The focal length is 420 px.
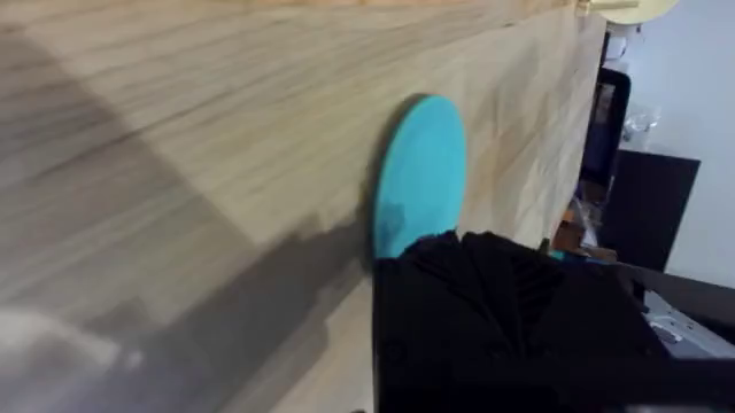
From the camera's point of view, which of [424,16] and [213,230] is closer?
[213,230]

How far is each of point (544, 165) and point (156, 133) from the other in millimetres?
586

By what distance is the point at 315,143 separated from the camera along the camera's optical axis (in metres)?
0.16

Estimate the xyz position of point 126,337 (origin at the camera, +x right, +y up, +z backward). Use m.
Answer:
(-0.062, -0.033, -0.109)

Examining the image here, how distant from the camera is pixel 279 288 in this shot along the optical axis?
158mm

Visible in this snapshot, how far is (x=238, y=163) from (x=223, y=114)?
1.6 cm

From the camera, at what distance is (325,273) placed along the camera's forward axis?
18.2cm

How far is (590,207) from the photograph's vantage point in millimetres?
2276

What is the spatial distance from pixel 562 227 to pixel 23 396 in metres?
2.39

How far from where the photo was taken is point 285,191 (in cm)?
15.1

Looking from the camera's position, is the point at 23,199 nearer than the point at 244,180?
Yes

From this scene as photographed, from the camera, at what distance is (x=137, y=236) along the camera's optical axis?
0.350 ft

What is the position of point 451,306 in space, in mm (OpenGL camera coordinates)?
(30, -33, -144)

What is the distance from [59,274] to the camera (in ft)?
0.30

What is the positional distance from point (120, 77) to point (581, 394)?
13.3cm

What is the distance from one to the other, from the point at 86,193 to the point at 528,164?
1.611 ft

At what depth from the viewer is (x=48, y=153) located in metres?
0.09

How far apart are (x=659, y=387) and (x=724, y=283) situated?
278.8 centimetres

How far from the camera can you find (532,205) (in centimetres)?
58.6

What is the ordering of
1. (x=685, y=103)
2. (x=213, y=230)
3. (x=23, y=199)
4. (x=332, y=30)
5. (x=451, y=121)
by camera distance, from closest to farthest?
(x=23, y=199)
(x=213, y=230)
(x=332, y=30)
(x=451, y=121)
(x=685, y=103)

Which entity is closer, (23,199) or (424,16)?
(23,199)

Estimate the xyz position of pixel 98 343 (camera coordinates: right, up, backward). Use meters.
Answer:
(-0.065, -0.033, -0.103)

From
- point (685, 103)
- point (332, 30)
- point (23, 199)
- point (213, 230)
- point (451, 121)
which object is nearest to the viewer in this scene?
point (23, 199)
